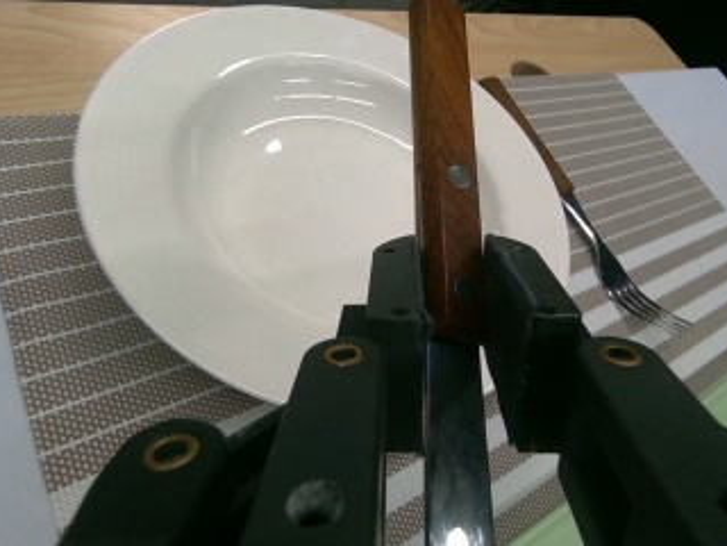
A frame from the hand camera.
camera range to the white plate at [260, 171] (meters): 0.235
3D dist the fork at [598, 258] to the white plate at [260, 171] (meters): 0.202
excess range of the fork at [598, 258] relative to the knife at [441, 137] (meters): 0.184
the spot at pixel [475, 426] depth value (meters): 0.082
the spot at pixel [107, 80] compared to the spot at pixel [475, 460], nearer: spot at pixel [475, 460]
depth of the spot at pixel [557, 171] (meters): 0.319
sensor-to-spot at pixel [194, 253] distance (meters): 0.185
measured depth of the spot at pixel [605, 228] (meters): 0.307
